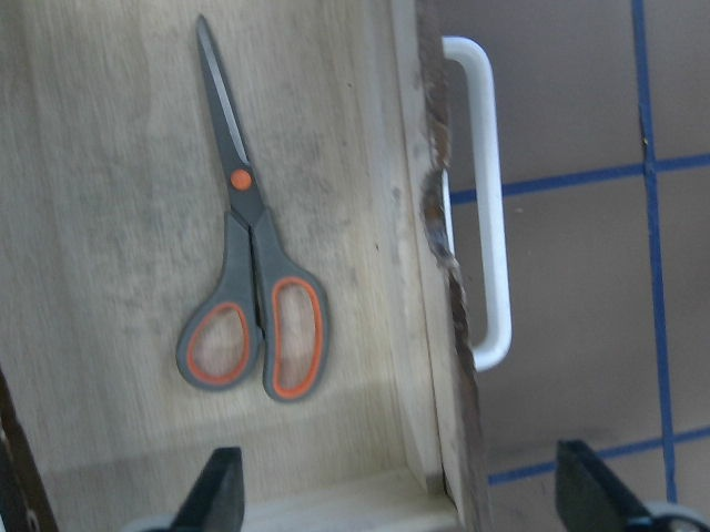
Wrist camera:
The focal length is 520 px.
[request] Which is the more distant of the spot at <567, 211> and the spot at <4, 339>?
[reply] The spot at <567, 211>
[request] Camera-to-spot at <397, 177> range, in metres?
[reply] 0.246 metres
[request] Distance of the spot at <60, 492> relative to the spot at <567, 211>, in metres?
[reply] 0.389 metres
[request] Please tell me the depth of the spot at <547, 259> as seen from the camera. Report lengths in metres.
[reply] 0.416 metres
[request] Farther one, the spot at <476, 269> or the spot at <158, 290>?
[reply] The spot at <476, 269>
